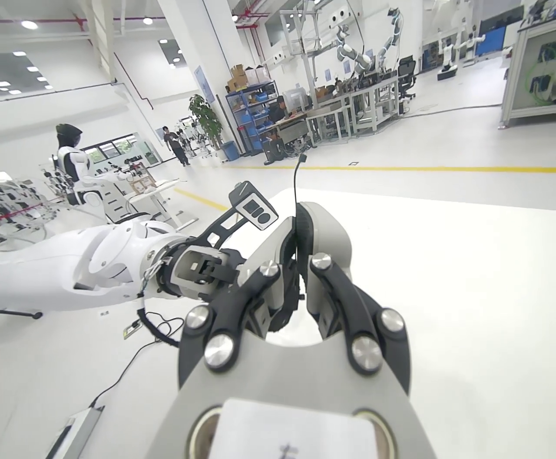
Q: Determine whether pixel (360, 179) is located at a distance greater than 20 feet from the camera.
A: No.
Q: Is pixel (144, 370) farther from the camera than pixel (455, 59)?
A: No.
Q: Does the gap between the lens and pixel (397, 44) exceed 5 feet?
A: Yes.
